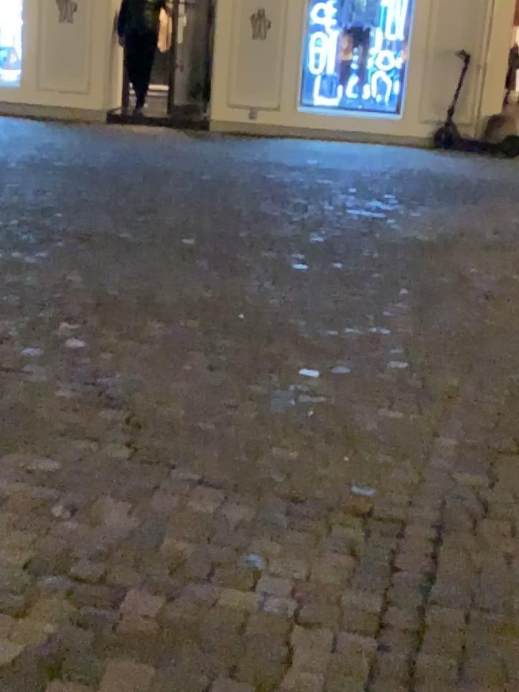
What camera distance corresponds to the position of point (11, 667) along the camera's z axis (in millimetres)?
2336

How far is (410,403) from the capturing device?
165 inches

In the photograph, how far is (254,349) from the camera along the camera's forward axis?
464 cm

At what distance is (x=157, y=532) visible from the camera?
2.99m

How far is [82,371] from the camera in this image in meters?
4.18

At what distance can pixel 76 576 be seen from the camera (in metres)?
2.73

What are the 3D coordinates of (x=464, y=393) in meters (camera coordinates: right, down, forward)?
(0.78, 0.18, 4.35)

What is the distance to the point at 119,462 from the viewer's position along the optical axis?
135 inches

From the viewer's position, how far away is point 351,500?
3298 mm

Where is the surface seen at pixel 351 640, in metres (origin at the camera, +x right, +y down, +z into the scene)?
(0.20, 0.65, 2.55)

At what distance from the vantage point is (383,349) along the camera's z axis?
4.82 metres
